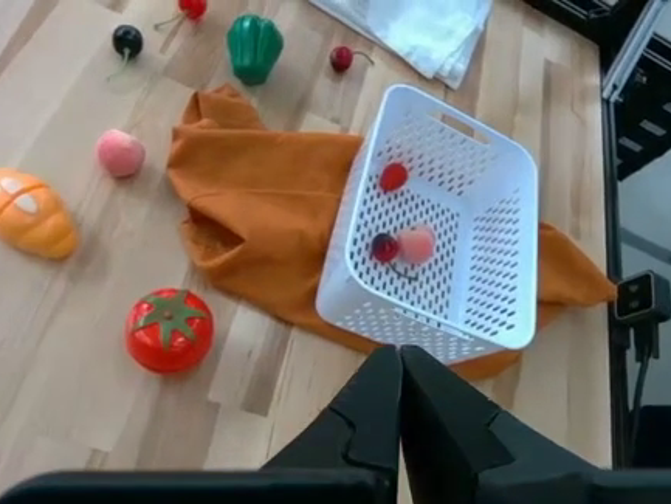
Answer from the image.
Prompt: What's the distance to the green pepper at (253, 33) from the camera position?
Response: Maybe 16.9 inches.

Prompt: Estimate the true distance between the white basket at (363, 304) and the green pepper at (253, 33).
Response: approx 10.5 inches

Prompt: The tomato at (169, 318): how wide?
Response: The tomato at (169, 318): about 2.0 inches.

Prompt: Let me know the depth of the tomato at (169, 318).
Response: 12.1 inches.

